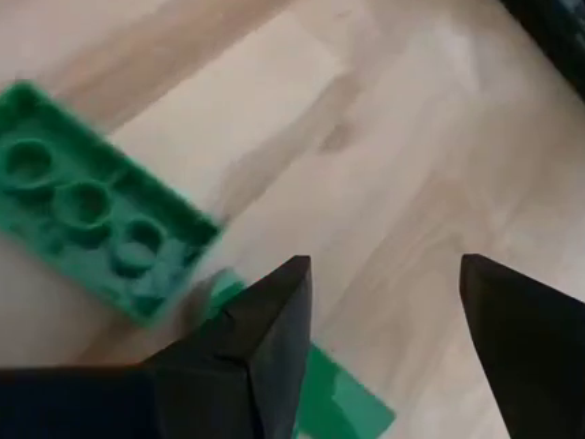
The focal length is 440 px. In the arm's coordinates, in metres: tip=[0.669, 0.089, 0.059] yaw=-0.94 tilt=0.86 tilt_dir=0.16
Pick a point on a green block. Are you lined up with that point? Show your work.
Green block: pixel (22, 164)
Spot straight below the gripper: (303, 299)
Gap right in the picture ≈ -0.085 m
Gap up in the picture ≈ 0.024 m
Picture right, in the arm's axes = (cos(yaw), sin(yaw)) = (cos(-0.94), sin(-0.94)) = (0.590, -0.808)
Picture up, in the arm's axes = (-sin(yaw), cos(yaw)) = (0.808, 0.590)
Move = gap right · picture right + gap up · picture up = -0.085 · (0.590, -0.808) + 0.024 · (0.808, 0.590) = (-0.031, 0.083) m
Goal = tip + move = (0.669, 0.089) + (-0.031, 0.083) = (0.638, 0.172) m
Length of the move = √((-0.031)² + 0.083²) = 0.089 m
Lined up (within 0.02 m)? 0.089 ≥ 0.02, so no
